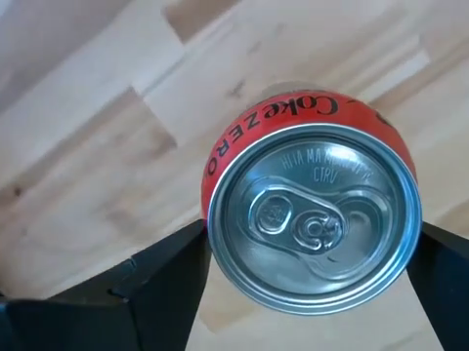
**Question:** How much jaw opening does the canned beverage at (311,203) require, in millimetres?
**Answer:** Approximately 56mm.

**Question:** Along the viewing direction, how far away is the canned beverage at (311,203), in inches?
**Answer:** Approximately 3.3in.

